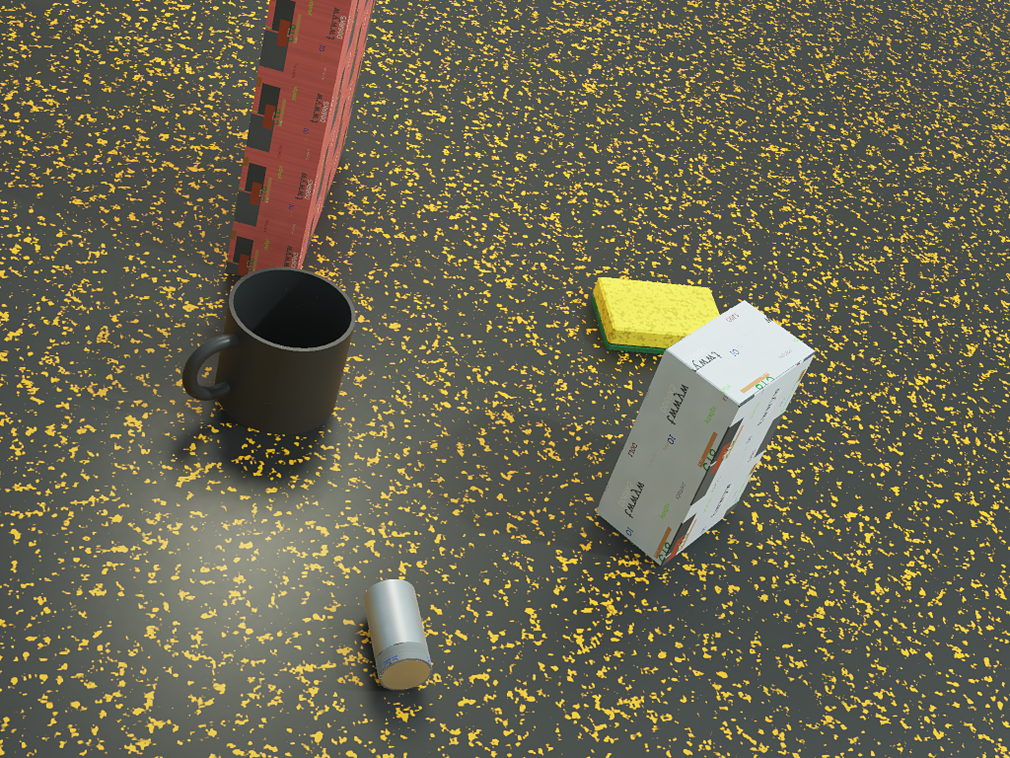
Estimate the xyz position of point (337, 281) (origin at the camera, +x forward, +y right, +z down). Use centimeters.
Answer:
(119.2, -13.3, -7.7)

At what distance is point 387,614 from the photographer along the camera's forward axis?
922 mm

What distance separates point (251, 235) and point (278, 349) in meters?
0.17

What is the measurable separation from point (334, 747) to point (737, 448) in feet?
1.09

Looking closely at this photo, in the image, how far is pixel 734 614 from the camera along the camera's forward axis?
1.04 m

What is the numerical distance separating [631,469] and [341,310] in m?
0.23

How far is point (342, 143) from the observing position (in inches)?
50.92

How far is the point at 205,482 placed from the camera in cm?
100.4

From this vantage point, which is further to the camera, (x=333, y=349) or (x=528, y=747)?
(x=333, y=349)

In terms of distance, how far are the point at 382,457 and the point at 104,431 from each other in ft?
0.63

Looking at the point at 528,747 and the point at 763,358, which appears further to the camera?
the point at 763,358

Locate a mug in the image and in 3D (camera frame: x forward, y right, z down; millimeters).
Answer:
(270, 370), at (1013, -158, -6)

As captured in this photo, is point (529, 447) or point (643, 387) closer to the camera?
point (529, 447)

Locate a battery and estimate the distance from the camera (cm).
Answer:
(396,635), 91.0 cm

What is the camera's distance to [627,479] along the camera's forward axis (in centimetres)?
104.0

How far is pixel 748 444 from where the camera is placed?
1025 mm

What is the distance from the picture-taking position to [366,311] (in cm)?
117.5

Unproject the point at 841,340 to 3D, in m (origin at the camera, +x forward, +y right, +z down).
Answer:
(1.306, 0.293, -0.034)

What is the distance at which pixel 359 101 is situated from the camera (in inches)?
54.81
